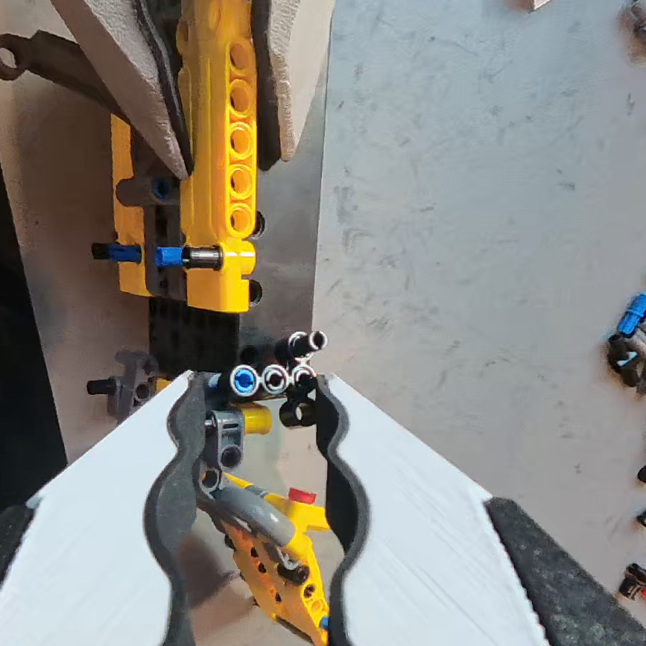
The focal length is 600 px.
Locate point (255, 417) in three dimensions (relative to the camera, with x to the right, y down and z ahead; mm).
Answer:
(-19, 25, 151)

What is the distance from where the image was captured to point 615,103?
9.41 inches

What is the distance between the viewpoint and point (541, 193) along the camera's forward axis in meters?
0.237

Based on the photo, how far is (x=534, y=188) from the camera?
9.32 inches

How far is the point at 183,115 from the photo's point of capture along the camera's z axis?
14.8cm

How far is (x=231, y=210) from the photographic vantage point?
0.459ft

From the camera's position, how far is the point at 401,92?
22.0 cm

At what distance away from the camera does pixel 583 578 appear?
0.082 metres

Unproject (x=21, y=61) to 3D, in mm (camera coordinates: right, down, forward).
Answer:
(-68, -56, 141)

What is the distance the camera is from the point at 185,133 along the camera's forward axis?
0.141 metres

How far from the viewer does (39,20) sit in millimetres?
190
